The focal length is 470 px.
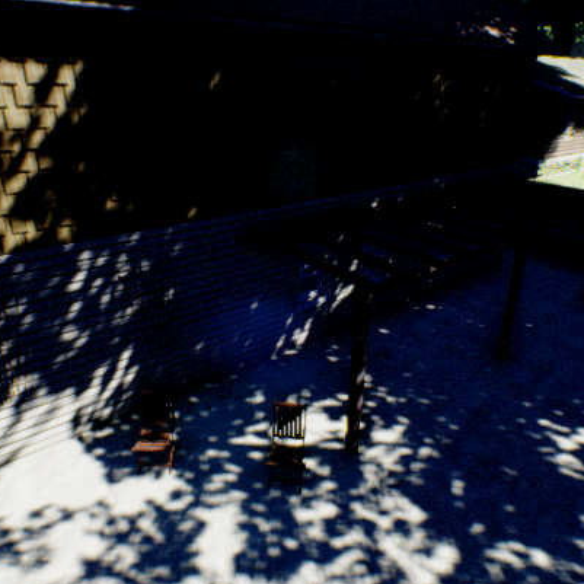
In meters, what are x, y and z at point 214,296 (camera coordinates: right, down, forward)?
(-1.53, 0.04, 9.20)

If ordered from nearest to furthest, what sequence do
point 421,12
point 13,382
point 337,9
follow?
point 13,382
point 337,9
point 421,12

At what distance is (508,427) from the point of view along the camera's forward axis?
8939 millimetres

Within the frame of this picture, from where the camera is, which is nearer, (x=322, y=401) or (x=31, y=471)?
(x=31, y=471)

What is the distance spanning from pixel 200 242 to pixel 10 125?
3.54m

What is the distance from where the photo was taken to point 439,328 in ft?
40.0

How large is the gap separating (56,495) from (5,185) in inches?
183

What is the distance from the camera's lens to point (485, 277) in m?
15.3

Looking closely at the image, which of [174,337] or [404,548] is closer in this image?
[404,548]

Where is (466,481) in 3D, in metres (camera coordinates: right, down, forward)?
(2.75, 2.93, 7.79)

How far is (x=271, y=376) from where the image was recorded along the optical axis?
1015 centimetres

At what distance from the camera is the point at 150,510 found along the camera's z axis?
713 centimetres

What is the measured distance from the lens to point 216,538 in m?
6.77

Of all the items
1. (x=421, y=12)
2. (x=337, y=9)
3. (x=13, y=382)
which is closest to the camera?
(x=13, y=382)

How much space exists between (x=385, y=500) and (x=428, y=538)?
77cm

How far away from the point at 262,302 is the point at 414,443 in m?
3.97

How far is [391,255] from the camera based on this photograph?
40.4 feet

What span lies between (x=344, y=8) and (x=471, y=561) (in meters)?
9.62

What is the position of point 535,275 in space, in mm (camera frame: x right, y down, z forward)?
(7972, -612, 15528)

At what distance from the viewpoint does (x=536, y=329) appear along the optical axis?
1226cm

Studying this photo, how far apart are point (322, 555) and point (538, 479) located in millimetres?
3759

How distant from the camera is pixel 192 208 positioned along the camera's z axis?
821 cm

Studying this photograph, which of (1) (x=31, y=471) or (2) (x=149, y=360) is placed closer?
(1) (x=31, y=471)
